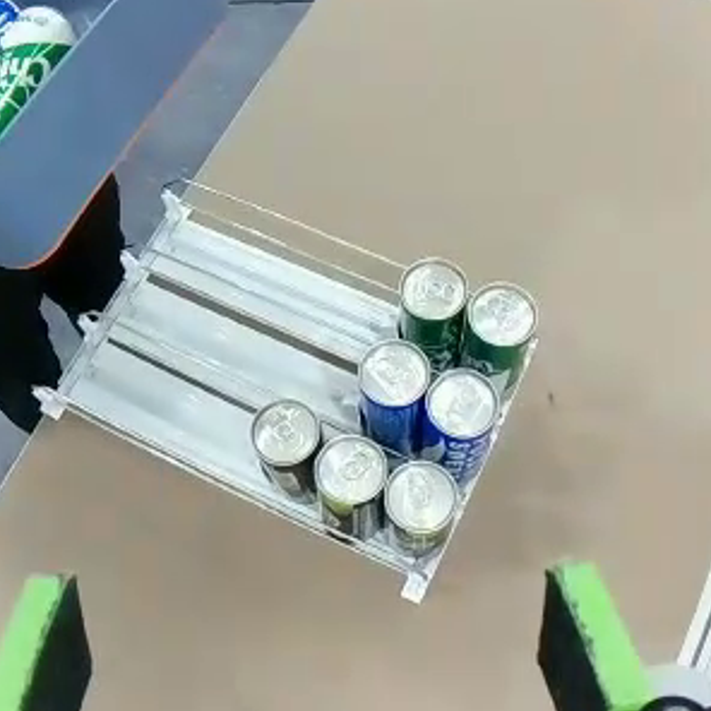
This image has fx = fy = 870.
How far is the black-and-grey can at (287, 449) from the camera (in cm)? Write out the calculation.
True span: about 4.5 cm
Edges: (255, 449), (318, 449)
Apparent span = 318 - 255 = 63 px
Distance = focal length * true span / apparent span = 870 * 4.5 / 63 = 62.1 cm
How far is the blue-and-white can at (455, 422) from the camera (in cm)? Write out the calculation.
True span: about 5.0 cm
Edges: (423, 413), (492, 434)
Apparent span = sqrt((492 - 423)^2 + (434 - 413)^2) = 72 px
Distance = focal length * true span / apparent span = 870 * 5.0 / 72 = 60.4 cm
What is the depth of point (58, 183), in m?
0.57
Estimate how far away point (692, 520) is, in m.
0.68
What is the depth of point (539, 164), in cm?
84.4
